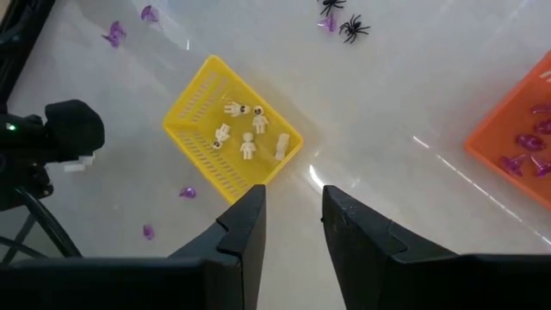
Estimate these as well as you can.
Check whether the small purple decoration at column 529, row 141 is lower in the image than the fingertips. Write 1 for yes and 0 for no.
0.
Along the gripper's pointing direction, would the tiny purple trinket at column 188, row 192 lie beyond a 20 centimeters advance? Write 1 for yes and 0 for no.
1
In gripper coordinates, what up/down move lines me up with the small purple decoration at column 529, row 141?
It's 2.9 centimeters down in the gripper's frame.
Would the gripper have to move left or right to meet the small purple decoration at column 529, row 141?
Right.
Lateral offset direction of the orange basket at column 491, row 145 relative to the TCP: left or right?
Right for the orange basket at column 491, row 145.
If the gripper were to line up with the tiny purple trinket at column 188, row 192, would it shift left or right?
Left, no doubt.
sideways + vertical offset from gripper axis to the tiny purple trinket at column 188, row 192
Shift 13.5 centimeters left and 14.0 centimeters down.
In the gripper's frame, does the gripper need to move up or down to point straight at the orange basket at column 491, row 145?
You'd move down.
